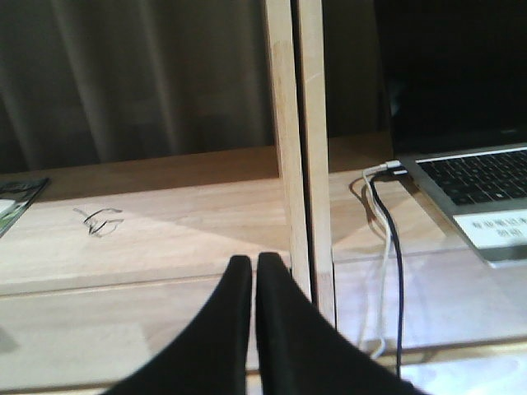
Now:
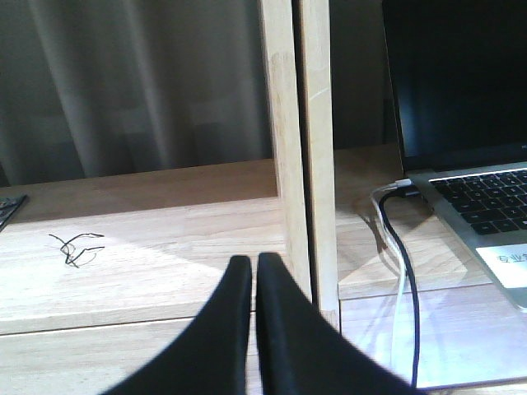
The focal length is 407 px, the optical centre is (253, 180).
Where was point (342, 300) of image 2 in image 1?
[335, 263]
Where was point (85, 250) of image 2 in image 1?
[106, 223]
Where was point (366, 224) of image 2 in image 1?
[358, 199]
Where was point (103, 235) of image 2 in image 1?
[122, 210]
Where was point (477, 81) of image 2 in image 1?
[461, 72]
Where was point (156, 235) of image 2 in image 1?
[169, 211]
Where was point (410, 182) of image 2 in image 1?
[399, 163]
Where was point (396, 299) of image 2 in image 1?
[383, 262]
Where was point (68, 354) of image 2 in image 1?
[94, 310]
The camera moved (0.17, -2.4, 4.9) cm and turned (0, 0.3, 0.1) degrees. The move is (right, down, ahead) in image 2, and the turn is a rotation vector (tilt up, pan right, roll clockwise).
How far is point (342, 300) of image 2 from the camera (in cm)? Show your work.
Match in image 1: (335, 263)
Lens distortion: small
Corrected for the turn = (335, 263) rotated by (0, -0.3, -0.1) degrees = (333, 263)
Disparity in y = 263 − 300 = -37 px
Pixels from centre = 263 − 180 = 83 px
Depth = (focal length × move down − pixels from centre × move ahead) ÷ disparity = (407 × (-2.4) − 83 × 4.9) ÷ (-37) = (-976.8 − 406.7) ÷ (-37) = -1383.5 ÷ (-37) = 37.4 cm
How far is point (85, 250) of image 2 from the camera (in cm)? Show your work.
Match in image 1: (106, 223)
Lens distortion: small
Corrected for the turn = (106, 223) rotated by (0, -0.3, -0.1) degrees = (104, 223)
Disparity in y = 223 − 250 = -27 px
Pixels from centre = 223 − 180 = 43 px
Depth = (focal length × move down − pixels from centre × move ahead) ÷ disparity = (407 × (-2.4) − 43 × 4.9) ÷ (-27) = (-976.8 − 210.7) ÷ (-27) = -1187.5 ÷ (-27) = 44.0 cm
